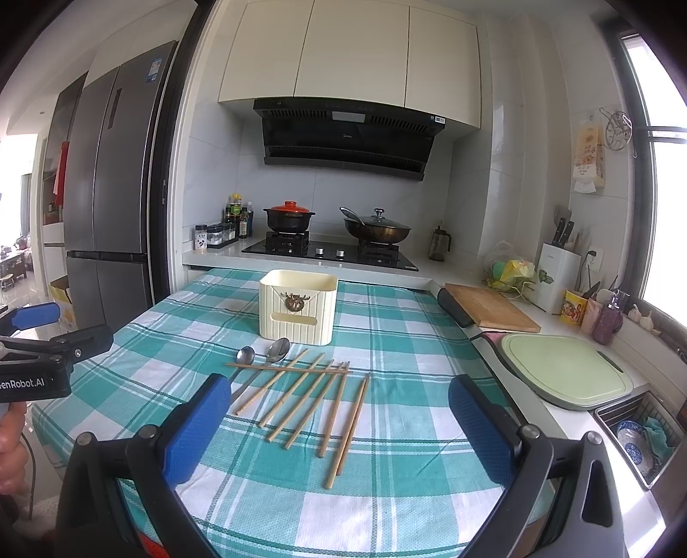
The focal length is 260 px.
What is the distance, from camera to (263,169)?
139.1cm

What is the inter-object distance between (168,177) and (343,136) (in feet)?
2.825

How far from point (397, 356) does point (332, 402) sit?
8.24 inches

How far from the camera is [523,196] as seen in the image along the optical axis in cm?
90.4

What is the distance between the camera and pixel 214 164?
3.608ft

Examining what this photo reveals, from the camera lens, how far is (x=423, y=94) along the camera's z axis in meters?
0.899

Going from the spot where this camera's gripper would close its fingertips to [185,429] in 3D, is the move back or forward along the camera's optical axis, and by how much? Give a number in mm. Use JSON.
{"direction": "back", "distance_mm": 58}

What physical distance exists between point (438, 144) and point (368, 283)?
103.3 cm

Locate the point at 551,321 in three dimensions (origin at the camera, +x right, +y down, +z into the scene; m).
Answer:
(0.732, 0.085, 0.685)

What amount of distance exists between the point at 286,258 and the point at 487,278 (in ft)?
2.820

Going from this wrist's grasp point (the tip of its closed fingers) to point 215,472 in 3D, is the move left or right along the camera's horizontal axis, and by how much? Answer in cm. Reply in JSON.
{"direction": "left", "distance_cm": 14.9}

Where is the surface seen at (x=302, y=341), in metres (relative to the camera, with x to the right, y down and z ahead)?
(-0.078, 0.095, 0.562)

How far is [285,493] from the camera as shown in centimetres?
23.5

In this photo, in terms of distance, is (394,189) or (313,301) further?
(394,189)

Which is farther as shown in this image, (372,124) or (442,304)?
(372,124)

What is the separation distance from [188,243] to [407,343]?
0.981 metres

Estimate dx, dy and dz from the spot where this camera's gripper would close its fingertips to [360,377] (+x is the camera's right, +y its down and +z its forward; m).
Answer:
(0.040, 0.114, 0.345)

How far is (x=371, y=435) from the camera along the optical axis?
34.2cm

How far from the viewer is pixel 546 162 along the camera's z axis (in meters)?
0.716

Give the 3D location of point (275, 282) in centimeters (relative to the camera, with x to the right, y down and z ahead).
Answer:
(-15.2, -3.5, 62.3)

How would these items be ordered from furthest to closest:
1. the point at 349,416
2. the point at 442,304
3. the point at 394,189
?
the point at 394,189 > the point at 442,304 > the point at 349,416

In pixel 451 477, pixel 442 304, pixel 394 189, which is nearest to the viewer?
pixel 451 477

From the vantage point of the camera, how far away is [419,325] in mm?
720

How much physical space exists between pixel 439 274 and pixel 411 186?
63.2 centimetres

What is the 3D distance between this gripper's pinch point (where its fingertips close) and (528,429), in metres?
0.091

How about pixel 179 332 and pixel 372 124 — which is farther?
pixel 372 124

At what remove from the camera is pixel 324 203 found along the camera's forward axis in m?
1.461
